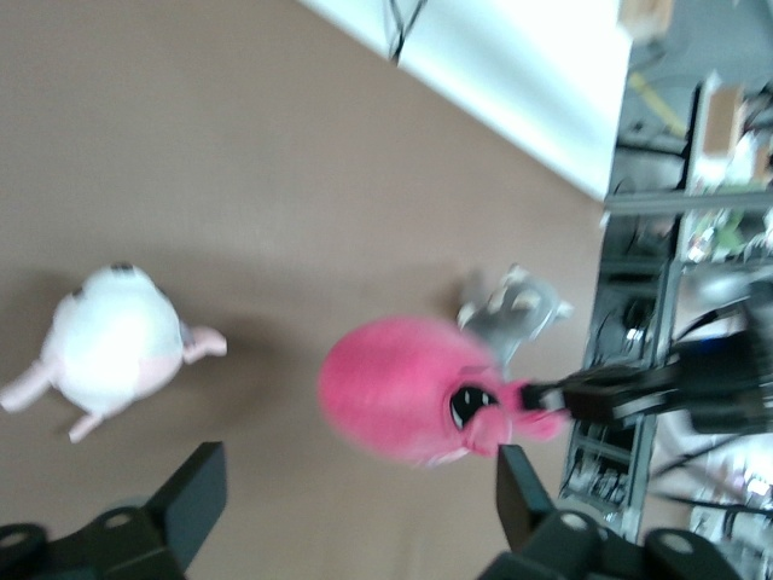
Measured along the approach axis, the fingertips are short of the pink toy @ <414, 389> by 9.1 in.
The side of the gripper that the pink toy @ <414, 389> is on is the right.
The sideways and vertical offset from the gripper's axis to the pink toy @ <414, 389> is 1.2 in to the right and 1.5 in down.
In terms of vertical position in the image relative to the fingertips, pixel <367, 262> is further up.
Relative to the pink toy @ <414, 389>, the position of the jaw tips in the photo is lower.
